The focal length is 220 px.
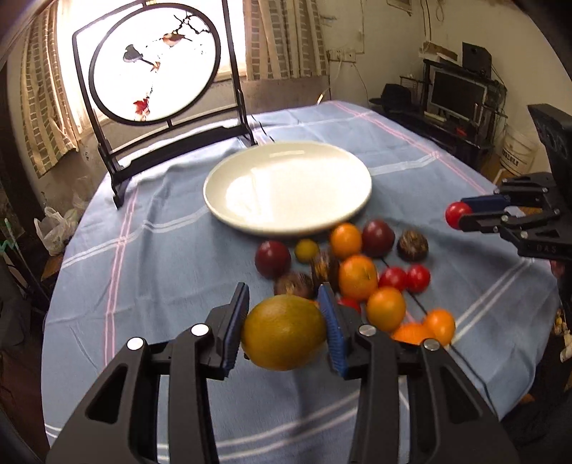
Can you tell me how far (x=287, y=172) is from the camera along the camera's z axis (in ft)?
1.244

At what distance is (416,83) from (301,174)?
4.614ft

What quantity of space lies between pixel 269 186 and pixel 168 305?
235 mm

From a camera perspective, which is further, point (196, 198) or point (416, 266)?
point (196, 198)

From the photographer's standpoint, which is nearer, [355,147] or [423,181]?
[423,181]

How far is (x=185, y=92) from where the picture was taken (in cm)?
37.4

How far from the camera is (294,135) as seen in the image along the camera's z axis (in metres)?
0.521

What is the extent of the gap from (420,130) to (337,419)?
1.289 metres

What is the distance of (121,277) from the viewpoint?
0.243 metres

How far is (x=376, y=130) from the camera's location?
1.694 feet

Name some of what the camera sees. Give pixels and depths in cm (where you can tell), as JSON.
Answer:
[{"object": "black stand", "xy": [154, 64]}, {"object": "empty white plate", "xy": [288, 186], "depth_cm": 34.8}, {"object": "yellow-green citrus fruit", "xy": [284, 332], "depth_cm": 8.4}, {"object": "blue cloth", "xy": [161, 257], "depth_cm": 26.5}]

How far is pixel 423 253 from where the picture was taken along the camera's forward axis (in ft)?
0.718

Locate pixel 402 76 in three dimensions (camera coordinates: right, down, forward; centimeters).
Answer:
(85.2, -112.6, 108.4)

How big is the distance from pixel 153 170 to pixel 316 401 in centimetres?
56.9

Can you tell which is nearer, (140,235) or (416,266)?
(416,266)

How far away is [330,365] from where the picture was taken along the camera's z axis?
0.162 meters

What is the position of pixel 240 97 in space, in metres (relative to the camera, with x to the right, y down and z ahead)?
(-0.097, -0.313, 0.424)

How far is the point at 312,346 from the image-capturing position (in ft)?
0.281
